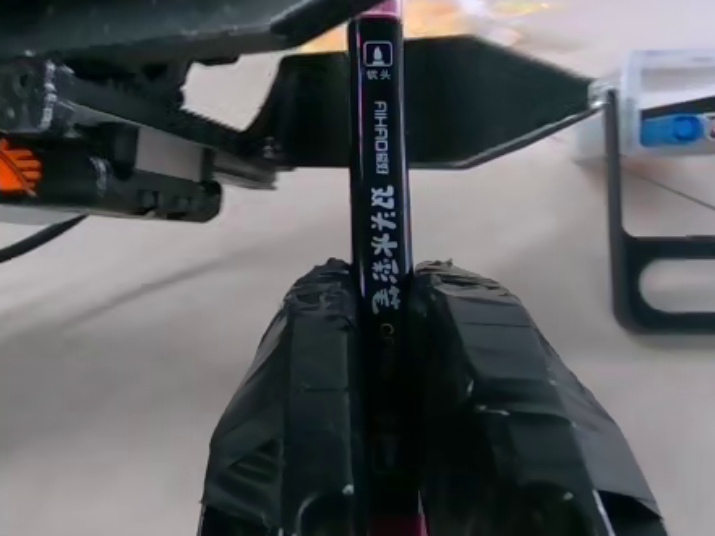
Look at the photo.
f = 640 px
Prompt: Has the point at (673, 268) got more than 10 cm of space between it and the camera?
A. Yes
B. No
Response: A.

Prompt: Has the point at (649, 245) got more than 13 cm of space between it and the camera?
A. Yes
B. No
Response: A.

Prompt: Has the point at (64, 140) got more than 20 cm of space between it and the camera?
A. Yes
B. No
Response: B.

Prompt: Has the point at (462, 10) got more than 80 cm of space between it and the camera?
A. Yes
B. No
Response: B.

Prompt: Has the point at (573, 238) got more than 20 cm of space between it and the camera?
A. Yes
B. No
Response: A.

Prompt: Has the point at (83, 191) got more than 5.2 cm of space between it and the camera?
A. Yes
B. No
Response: A.

